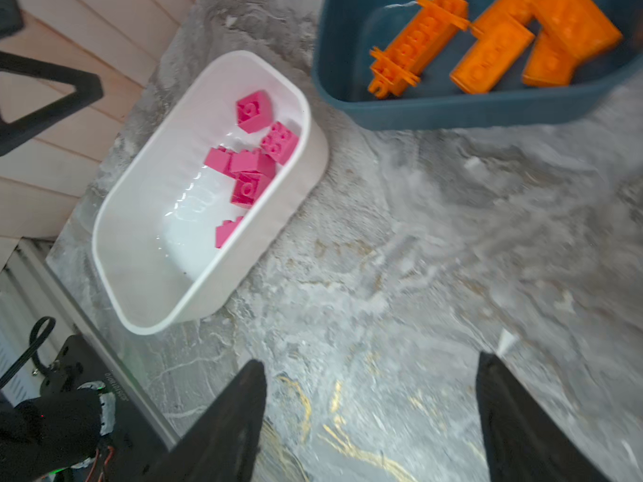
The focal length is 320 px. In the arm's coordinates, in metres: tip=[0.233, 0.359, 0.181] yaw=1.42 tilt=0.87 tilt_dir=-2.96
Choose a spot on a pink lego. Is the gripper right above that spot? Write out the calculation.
Pink lego: at (254, 108)
Spot straight below the gripper: (442, 336)
Offset right in the image ~ -0.178 m
Offset up in the image ~ 0.216 m
Image right, in the arm's axes = (cos(yaw), sin(yaw)) = (cos(1.42), sin(1.42)) = (0.150, 0.989)
Image up, in the arm's axes = (-sin(yaw), cos(yaw)) = (-0.989, 0.150)
Move = offset right * image right + offset up * image up = -0.178 * (0.150, 0.989) + 0.216 * (-0.989, 0.150) = (-0.240, -0.144) m
New position = tip + move = (0.233, 0.359) + (-0.240, -0.144) = (-0.007, 0.215) m
Length of the move = sqrt((-0.240)**2 + (-0.144)**2) = 0.280 m
Lined up (within 0.02 m)? 0.280 >= 0.02, so no
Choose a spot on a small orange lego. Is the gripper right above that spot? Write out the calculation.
Small orange lego: at (571, 17)
Spot straight below the gripper: (442, 336)
Offset right in the image ~ 0.123 m
Offset up in the image ~ 0.216 m
Image right, in the arm's axes = (cos(yaw), sin(yaw)) = (cos(1.42), sin(1.42)) = (0.150, 0.989)
Image up, in the arm's axes = (-sin(yaw), cos(yaw)) = (-0.989, 0.150)
Move = offset right * image right + offset up * image up = 0.123 * (0.150, 0.989) + 0.216 * (-0.989, 0.150) = (-0.195, 0.154) m
New position = tip + move = (0.233, 0.359) + (-0.195, 0.154) = (0.038, 0.513) m
Length of the move = sqrt((-0.195)**2 + 0.154**2) = 0.248 m
Lined up (within 0.02 m)? 0.248 >= 0.02, so no
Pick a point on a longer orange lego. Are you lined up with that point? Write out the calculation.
Longer orange lego: at (398, 64)
Spot straight below the gripper: (442, 336)
Offset right in the image ~ -0.017 m
Offset up in the image ~ 0.226 m
Image right, in the arm's axes = (cos(yaw), sin(yaw)) = (cos(1.42), sin(1.42)) = (0.150, 0.989)
Image up, in the arm's axes = (-sin(yaw), cos(yaw)) = (-0.989, 0.150)
Move = offset right * image right + offset up * image up = -0.017 * (0.150, 0.989) + 0.226 * (-0.989, 0.150) = (-0.226, 0.017) m
New position = tip + move = (0.233, 0.359) + (-0.226, 0.017) = (0.007, 0.376) m
Length of the move = sqrt((-0.226)**2 + 0.017**2) = 0.227 m
Lined up (within 0.02 m)? 0.227 >= 0.02, so no
